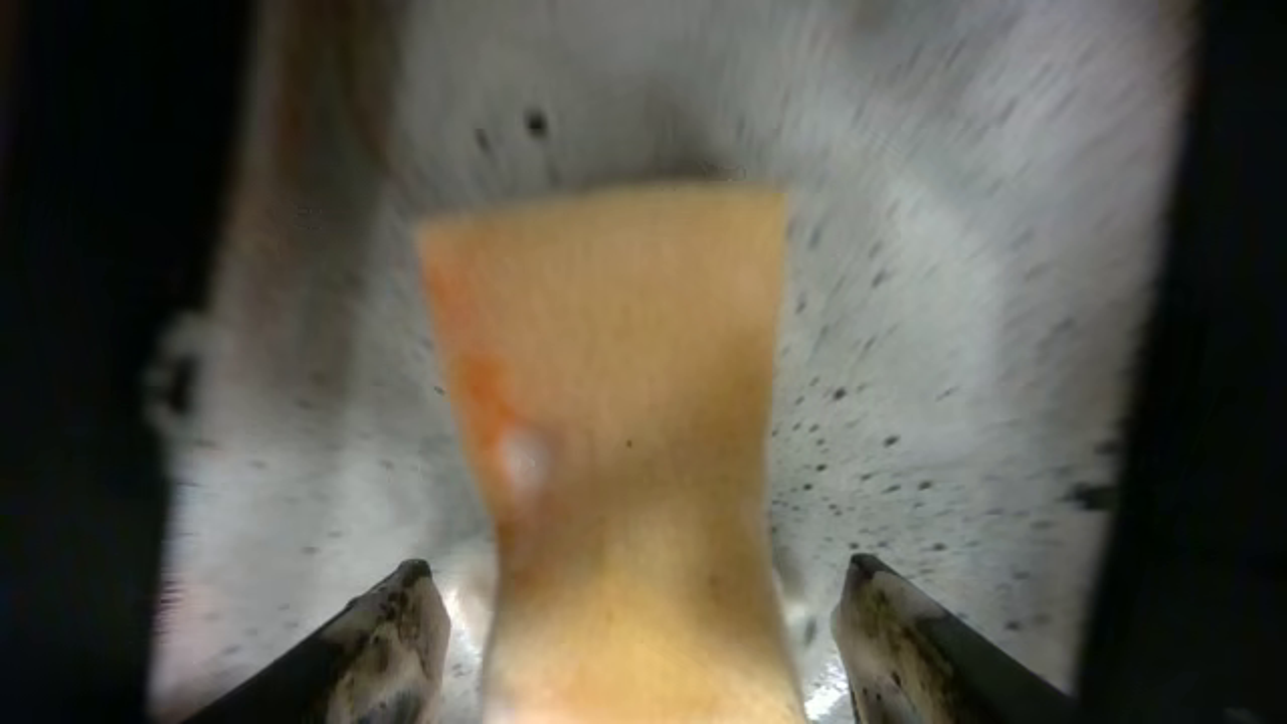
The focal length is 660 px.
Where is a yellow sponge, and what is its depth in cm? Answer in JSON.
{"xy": [604, 363], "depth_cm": 9.9}
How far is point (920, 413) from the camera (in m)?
0.12
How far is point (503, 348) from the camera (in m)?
0.10
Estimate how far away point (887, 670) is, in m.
0.08
